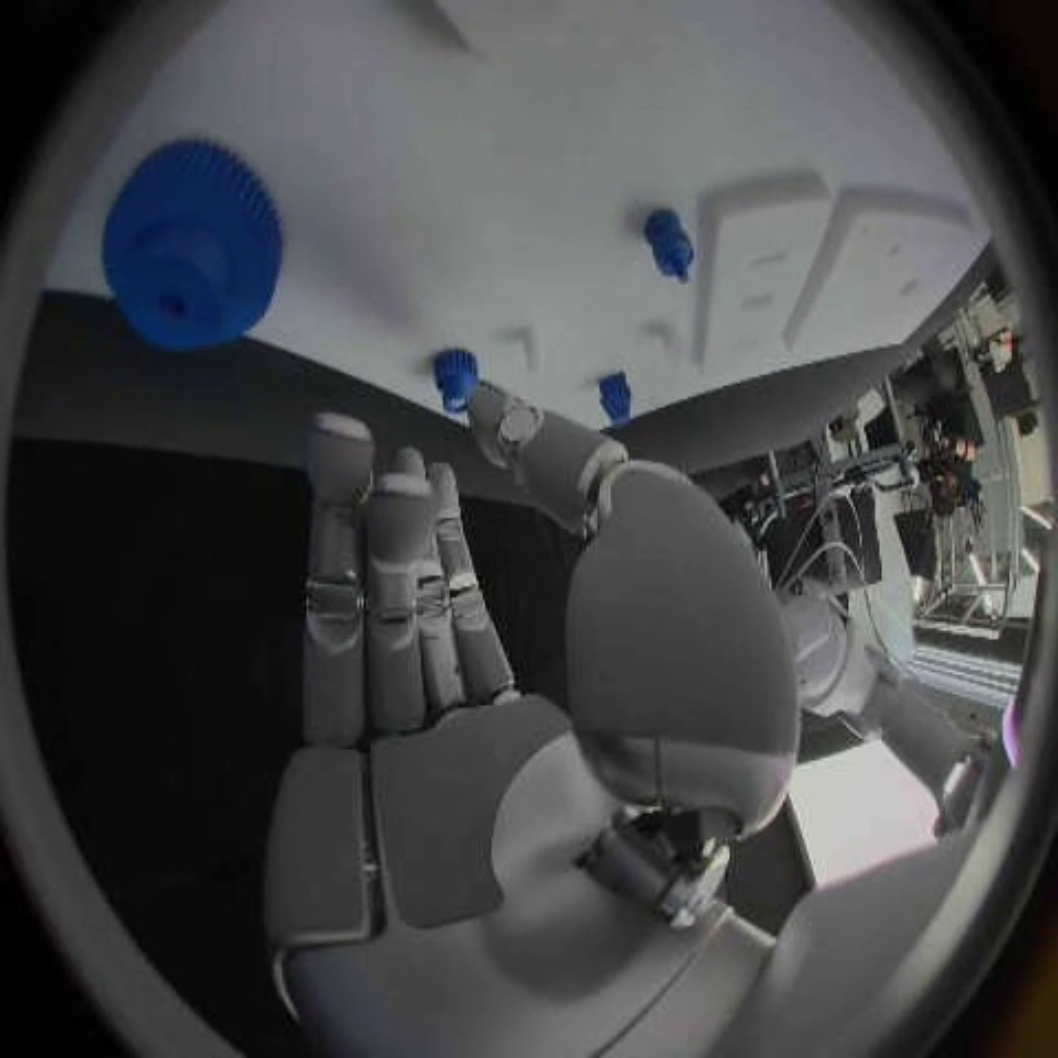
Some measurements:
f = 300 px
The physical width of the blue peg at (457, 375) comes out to 2.2 cm.
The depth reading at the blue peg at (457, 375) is 13.0 cm.
